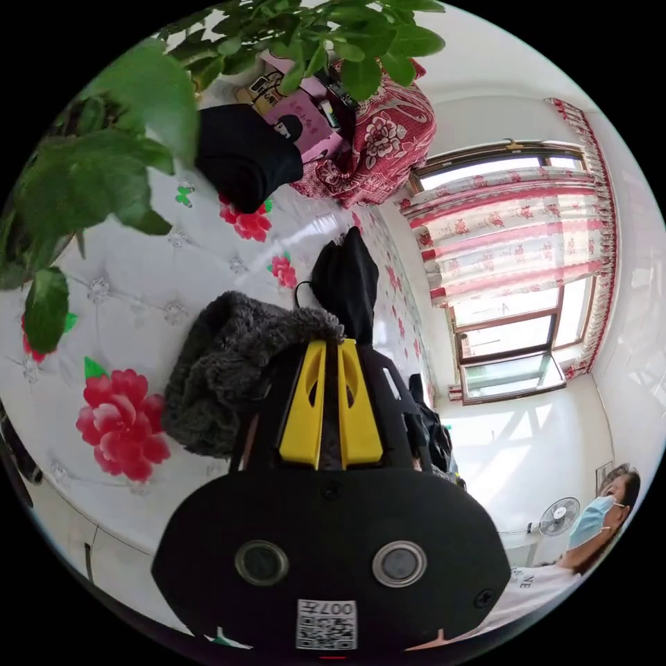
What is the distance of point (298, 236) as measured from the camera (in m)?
0.484

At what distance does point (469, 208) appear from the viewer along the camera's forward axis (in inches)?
42.89

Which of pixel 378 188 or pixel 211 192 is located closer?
pixel 211 192

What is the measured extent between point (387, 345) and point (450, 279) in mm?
1114

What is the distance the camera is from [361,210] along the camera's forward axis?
1078 mm

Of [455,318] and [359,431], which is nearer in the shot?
[359,431]

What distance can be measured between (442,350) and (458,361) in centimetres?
46.4

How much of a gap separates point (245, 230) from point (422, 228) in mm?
1526

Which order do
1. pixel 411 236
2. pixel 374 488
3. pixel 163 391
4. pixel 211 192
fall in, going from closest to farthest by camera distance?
pixel 374 488 < pixel 163 391 < pixel 211 192 < pixel 411 236

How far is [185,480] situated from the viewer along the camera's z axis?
16.7 cm

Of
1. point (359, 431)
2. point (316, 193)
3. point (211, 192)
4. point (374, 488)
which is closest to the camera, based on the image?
point (374, 488)

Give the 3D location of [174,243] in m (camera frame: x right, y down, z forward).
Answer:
(-0.239, -0.143, 0.211)

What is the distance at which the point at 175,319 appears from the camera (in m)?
0.212

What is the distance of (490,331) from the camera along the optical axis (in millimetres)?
2054

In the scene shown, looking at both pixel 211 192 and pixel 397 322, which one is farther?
pixel 397 322

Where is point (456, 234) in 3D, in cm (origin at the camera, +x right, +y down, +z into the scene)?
(100.3, -84.8, 127.8)

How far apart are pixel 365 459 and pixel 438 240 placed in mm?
1784

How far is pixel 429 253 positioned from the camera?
1.469 meters

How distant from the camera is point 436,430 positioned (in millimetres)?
1012

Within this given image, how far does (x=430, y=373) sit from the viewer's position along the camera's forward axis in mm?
2417

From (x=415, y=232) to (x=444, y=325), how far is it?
103.9 cm

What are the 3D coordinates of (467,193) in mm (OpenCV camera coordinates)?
(996, -1088, 1008)

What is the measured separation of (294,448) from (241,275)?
0.334 m
